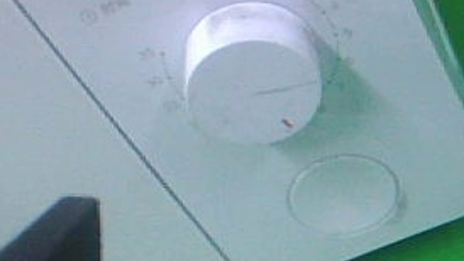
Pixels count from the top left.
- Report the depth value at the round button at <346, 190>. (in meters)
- 0.262m
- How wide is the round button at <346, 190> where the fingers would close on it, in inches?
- 1.4in
